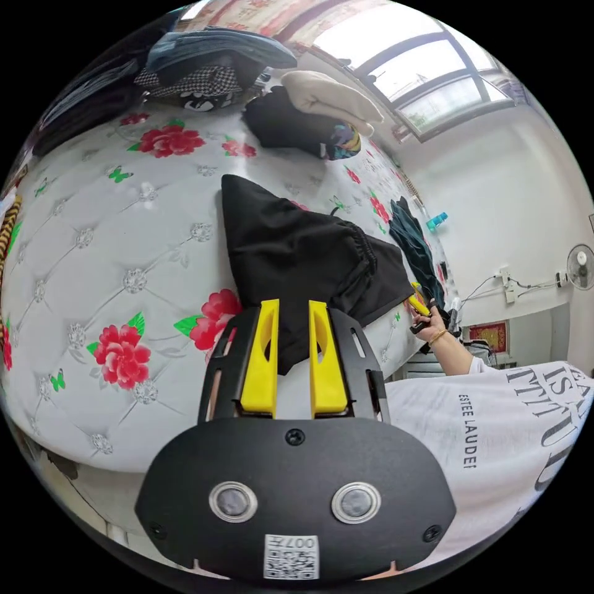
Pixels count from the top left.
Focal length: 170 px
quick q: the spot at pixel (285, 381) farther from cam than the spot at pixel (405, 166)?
No
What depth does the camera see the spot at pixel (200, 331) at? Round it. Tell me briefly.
Close to 23 centimetres.
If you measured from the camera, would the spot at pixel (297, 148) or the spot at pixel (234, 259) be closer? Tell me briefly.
The spot at pixel (234, 259), I think.
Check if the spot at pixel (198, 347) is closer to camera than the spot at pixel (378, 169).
Yes
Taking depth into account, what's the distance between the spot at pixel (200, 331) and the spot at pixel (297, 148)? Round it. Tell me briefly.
Best guess: 59 centimetres.
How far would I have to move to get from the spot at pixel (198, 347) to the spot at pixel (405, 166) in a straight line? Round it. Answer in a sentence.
My estimate is 260 centimetres.
